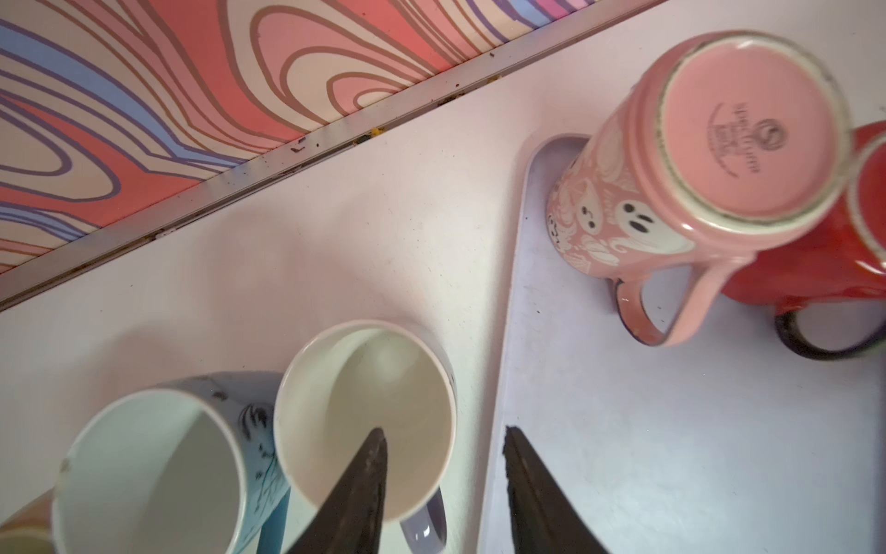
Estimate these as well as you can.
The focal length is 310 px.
### If this photo were rotated a full 360 degrees, would the lavender mug at pixel (365, 379) end up to the left or right of the blue mug at pixel (153, 470)?
right

### If the next step is backing off from the blue mug at pixel (153, 470), which way, left or right in the camera image, should the gripper head?
right

